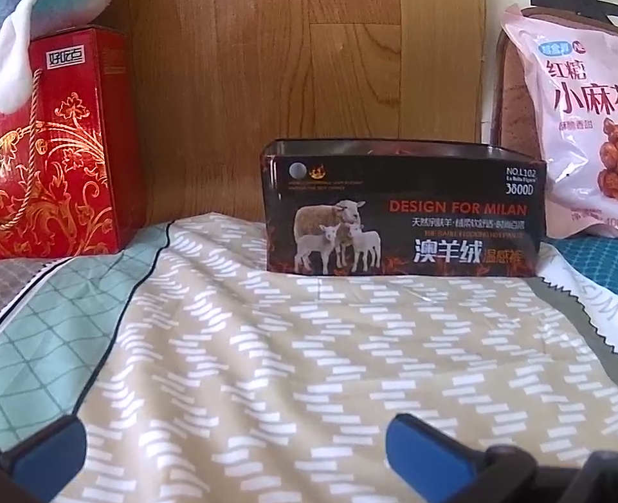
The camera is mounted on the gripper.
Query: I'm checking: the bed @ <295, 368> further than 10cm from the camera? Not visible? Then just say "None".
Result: Yes
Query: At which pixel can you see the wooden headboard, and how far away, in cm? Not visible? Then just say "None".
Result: <295, 26>, 42cm
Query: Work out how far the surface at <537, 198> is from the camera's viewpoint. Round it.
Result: About 31cm
